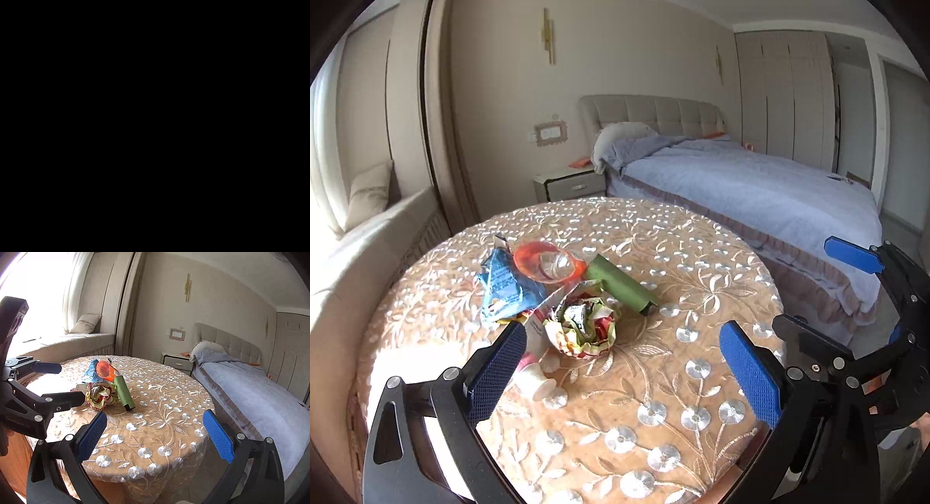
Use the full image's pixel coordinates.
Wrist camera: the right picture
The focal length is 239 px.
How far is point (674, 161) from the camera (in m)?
1.373
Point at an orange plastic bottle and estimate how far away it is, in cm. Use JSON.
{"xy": [546, 264], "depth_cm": 24.7}
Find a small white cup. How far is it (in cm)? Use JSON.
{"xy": [535, 378], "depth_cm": 17.7}
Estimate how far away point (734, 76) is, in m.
2.391
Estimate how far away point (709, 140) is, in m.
2.136
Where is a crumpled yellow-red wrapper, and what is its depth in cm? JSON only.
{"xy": [583, 326], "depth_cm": 20.7}
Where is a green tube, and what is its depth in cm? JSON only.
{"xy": [622, 285], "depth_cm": 25.1}
